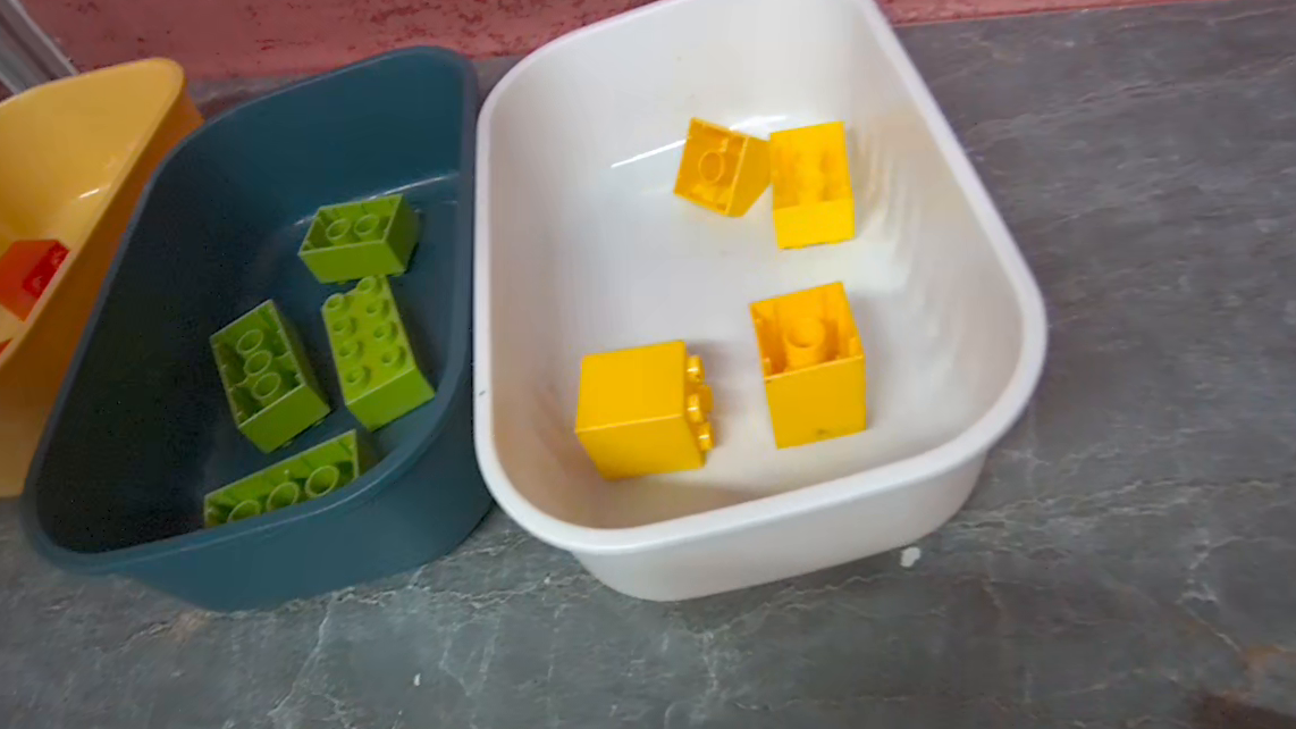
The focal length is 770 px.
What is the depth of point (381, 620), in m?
0.281
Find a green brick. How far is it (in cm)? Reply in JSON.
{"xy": [387, 386], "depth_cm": 31.6}
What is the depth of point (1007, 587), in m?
0.234
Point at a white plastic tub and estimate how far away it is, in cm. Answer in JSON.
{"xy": [606, 267], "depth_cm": 34.5}
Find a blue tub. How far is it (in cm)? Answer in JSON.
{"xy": [371, 131], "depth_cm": 38.8}
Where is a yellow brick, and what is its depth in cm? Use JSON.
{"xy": [644, 428], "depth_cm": 25.8}
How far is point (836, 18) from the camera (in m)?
0.311
